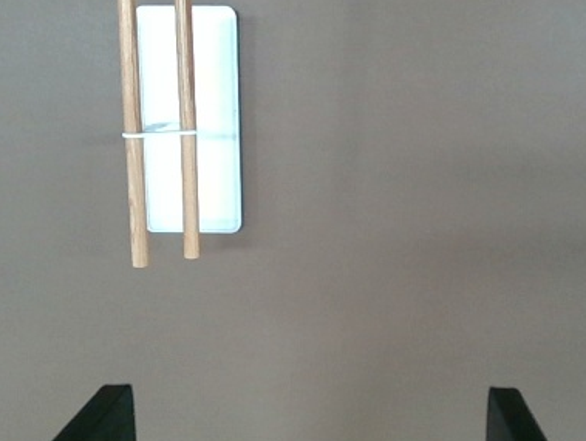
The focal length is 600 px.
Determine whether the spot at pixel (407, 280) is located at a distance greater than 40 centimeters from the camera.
Yes.

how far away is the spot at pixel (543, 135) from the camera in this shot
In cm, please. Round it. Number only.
62

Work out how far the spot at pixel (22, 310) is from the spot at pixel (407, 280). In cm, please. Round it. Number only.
44

